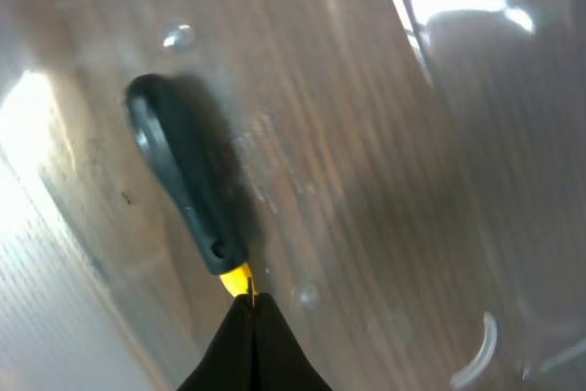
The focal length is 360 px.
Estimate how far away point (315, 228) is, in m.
0.154
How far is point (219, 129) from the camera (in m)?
0.144
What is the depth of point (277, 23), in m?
0.136
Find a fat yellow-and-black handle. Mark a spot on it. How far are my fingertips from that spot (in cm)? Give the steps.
Where the fingertips would meet: at (250, 322), depth ~ 9.5 cm
Fat yellow-and-black handle: at (168, 126), depth ~ 12.8 cm
Ahead = object depth - fingertip depth = 12.8 - 9.5 = 3.3 cm
Right of the fingertips ~ -3.0 cm
Down from the fingertips ~ -5.8 cm
Total distance = sqrt(ahead**2 + right**2 + down**2) = sqrt(3.3**2 + (-3.0)**2 + (-5.8)**2) = 7.3 cm
